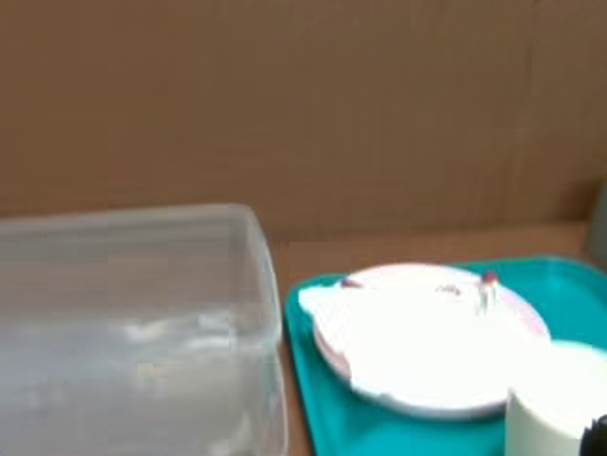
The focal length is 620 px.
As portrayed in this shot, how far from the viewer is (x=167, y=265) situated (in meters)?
0.502

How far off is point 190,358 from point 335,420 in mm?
140

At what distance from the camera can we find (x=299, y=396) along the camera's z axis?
17.90 inches

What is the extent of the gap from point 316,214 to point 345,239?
0.135 feet

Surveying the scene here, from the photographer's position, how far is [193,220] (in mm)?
488

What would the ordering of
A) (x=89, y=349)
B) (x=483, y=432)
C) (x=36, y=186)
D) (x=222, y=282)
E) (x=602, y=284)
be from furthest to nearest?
(x=36, y=186), (x=602, y=284), (x=222, y=282), (x=89, y=349), (x=483, y=432)

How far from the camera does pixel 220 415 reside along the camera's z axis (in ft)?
1.224

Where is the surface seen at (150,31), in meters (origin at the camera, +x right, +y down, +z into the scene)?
(-0.141, -0.181, 0.558)

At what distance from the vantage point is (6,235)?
46.6 cm

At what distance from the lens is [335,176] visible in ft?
2.134

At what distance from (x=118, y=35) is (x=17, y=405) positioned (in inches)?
13.91

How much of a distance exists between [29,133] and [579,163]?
58.0cm

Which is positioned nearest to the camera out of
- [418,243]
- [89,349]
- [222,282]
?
[89,349]

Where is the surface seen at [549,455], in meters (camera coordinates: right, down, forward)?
(0.130, 0.120, 0.329)

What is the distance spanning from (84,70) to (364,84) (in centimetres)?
26.8

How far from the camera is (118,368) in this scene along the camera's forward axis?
1.106 ft

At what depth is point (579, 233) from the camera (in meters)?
0.690

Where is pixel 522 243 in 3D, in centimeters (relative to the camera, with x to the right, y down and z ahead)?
(23.6, 1.6, 66.7)

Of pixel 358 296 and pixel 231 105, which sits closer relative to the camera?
pixel 358 296

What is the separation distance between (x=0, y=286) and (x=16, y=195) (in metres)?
0.166

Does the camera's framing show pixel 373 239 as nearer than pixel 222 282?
No

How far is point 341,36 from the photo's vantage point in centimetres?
58.2

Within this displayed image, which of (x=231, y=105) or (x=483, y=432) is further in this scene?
(x=231, y=105)
